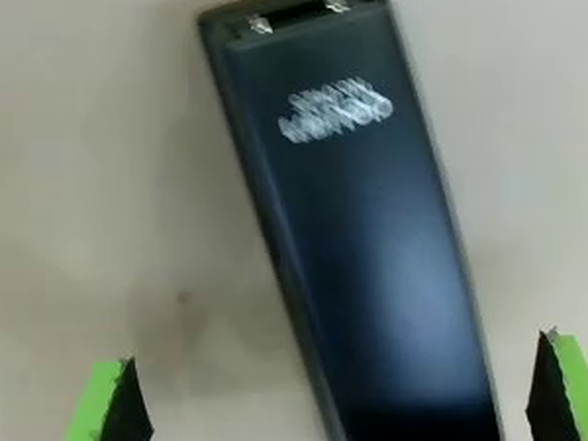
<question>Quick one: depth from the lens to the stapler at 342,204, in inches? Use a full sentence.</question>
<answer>As far as I can tell, the stapler at 342,204 is 4.3 in from the camera.</answer>
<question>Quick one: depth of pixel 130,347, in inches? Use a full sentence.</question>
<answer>As far as I can tell, pixel 130,347 is 6.3 in from the camera.</answer>
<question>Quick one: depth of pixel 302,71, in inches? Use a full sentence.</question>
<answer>As far as I can tell, pixel 302,71 is 4.1 in from the camera.</answer>
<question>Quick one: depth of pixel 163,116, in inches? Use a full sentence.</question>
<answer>As far as I can tell, pixel 163,116 is 5.5 in from the camera.</answer>
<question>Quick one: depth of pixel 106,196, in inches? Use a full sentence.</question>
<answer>As far as I can tell, pixel 106,196 is 5.7 in from the camera.</answer>
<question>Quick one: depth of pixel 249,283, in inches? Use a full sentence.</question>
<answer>As far as I can tell, pixel 249,283 is 6.2 in from the camera.</answer>
